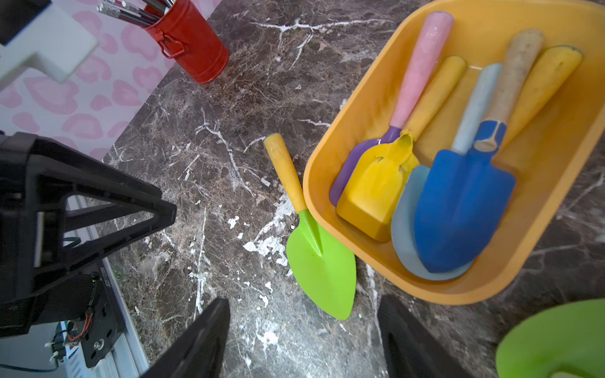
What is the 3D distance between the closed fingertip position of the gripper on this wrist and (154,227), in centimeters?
12.0

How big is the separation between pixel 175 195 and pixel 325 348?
31.6 centimetres

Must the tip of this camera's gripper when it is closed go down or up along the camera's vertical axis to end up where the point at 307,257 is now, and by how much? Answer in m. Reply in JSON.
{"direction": "down", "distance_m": 0.021}

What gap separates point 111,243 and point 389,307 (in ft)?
0.526

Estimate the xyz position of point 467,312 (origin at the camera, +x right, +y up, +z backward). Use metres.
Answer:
(0.143, -0.098, -0.180)

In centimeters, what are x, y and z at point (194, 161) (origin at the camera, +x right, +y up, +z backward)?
(-18.5, 4.6, -37.2)

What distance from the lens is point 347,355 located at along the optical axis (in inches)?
7.94

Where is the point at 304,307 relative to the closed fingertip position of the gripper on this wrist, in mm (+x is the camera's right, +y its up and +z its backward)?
(4, -69, -135)

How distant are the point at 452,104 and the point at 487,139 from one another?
7.8cm

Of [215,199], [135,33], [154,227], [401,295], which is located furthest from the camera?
[135,33]

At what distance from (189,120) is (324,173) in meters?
0.328

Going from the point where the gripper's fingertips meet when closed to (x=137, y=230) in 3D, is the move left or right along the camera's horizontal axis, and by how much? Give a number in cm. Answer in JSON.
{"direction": "left", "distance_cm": 11.0}

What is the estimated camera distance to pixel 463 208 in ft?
0.564

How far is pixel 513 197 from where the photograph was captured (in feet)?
0.589

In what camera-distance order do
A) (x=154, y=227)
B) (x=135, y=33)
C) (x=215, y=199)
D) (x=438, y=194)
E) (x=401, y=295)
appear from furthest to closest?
1. (x=135, y=33)
2. (x=215, y=199)
3. (x=401, y=295)
4. (x=438, y=194)
5. (x=154, y=227)

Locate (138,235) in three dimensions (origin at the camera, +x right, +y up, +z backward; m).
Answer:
(-0.110, -0.029, -0.144)

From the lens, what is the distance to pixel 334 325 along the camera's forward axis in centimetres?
21.4

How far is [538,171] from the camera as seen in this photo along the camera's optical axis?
0.167 m

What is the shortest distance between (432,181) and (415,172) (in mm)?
15

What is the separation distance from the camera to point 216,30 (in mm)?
485

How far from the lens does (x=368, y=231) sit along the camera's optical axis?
0.709 feet

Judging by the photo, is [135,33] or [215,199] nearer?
[215,199]

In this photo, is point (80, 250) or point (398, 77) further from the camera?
point (398, 77)

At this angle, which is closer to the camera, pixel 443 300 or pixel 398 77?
pixel 443 300

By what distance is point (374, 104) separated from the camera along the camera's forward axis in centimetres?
23.6

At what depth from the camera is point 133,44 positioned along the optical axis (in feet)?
1.591

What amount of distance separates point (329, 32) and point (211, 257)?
0.373 m
